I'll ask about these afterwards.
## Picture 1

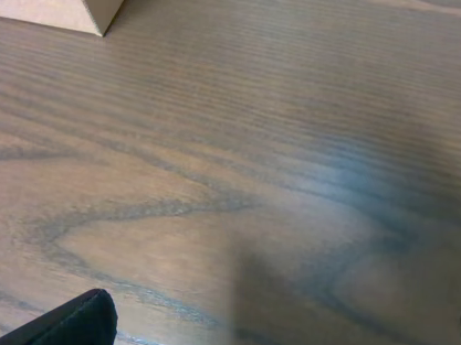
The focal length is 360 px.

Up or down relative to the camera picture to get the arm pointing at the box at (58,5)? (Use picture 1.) up
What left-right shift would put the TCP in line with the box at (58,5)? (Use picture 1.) 142 mm to the left
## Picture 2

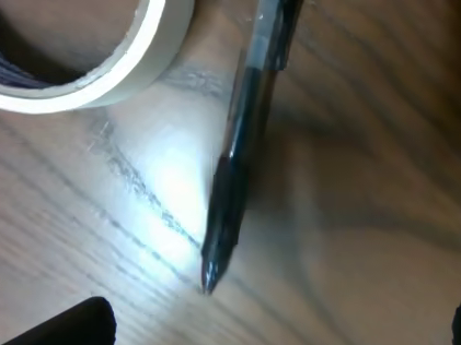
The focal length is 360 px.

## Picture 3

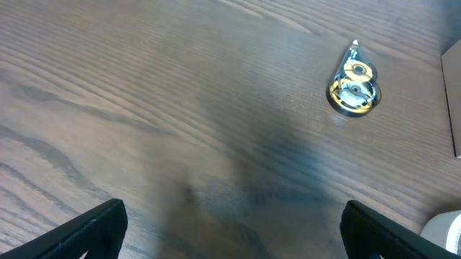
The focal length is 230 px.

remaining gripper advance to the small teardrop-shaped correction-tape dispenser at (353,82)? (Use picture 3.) 150 mm
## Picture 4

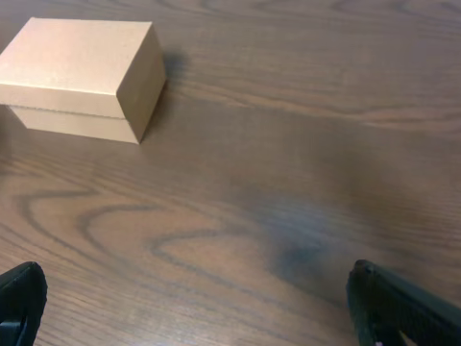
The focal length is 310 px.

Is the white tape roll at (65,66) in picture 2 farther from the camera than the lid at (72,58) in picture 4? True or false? false
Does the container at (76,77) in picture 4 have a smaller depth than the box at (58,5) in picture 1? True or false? false
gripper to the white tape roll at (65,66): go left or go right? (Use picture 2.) left
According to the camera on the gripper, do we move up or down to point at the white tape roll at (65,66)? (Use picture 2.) up
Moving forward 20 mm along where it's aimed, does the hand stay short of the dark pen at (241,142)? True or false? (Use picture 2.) true
